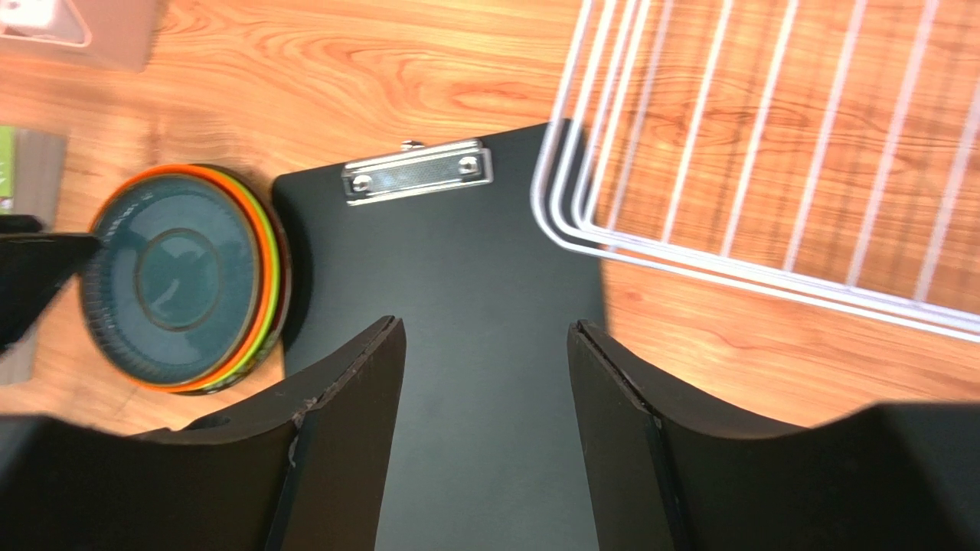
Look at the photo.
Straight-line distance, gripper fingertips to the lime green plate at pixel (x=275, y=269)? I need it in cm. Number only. 21.3
